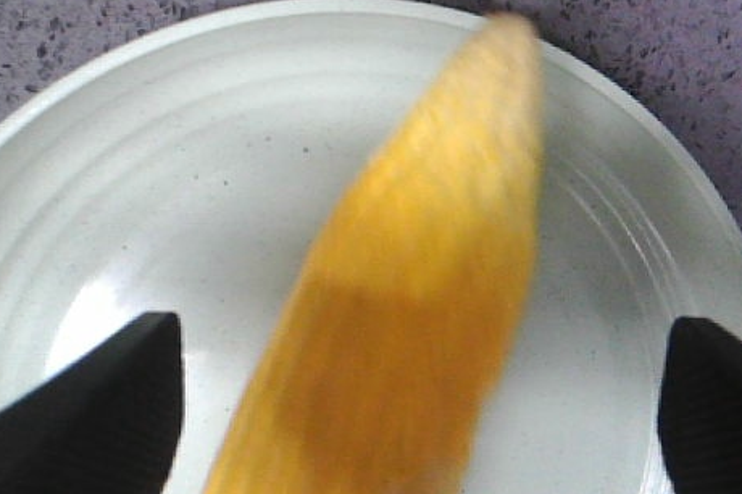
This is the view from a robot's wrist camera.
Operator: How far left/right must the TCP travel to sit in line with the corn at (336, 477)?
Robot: Left 1.8cm
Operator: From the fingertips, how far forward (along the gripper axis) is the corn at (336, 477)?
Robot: ~1.0cm
